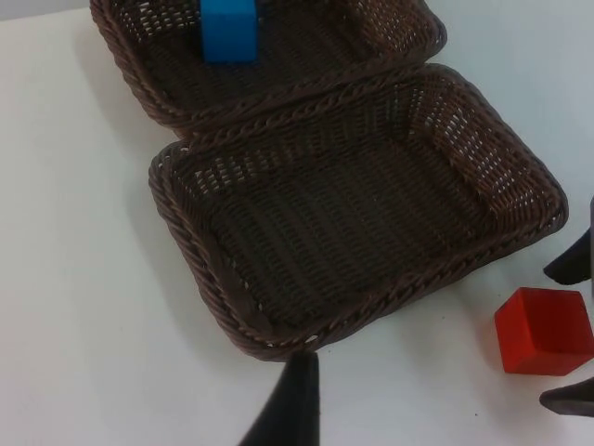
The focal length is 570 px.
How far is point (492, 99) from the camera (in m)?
0.597
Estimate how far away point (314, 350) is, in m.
0.378
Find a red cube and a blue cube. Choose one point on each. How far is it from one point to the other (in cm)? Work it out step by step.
Red cube: pixel (545, 330), depth ≈ 40.6 cm
Blue cube: pixel (227, 28), depth ≈ 52.5 cm
Gap across the image ≈ 35.1 cm
Depth gap = 52.5 − 40.6 = 11.9 cm
Straight-line distance = √(gap across the image² + depth gap²) = √(35.1² + 11.9²) = 37.1 cm
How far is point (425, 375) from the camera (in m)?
0.428
